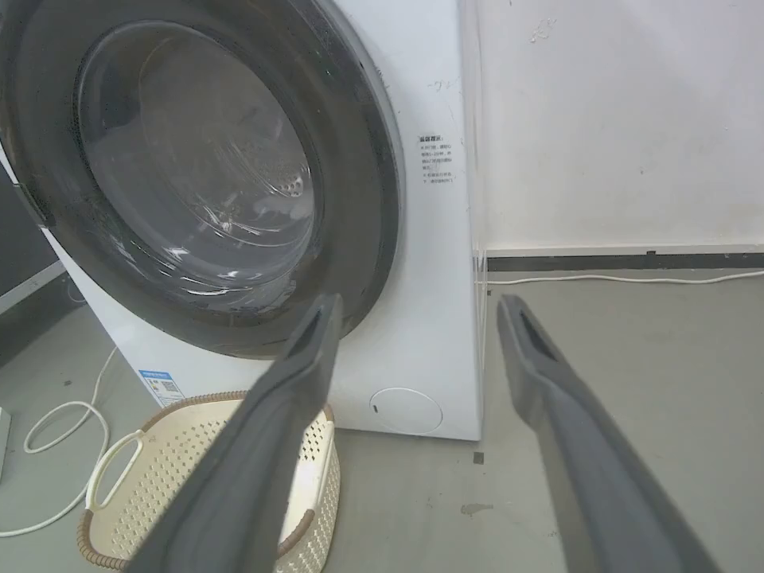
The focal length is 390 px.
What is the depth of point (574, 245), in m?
0.971
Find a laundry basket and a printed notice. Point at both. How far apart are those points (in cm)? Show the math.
Laundry basket: pixel (175, 436), depth ~ 60.1 cm
Printed notice: pixel (433, 146), depth ~ 37.1 cm
Difference in the image plane ~ 53.6 cm
Depth difference = 60.1 - 37.1 = 23.0 cm
Total distance = sqrt(difference in the image plane**2 + depth difference**2) = sqrt(53.6**2 + 23.0**2) = 58.3 cm
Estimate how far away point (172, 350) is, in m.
0.637
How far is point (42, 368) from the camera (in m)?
0.992
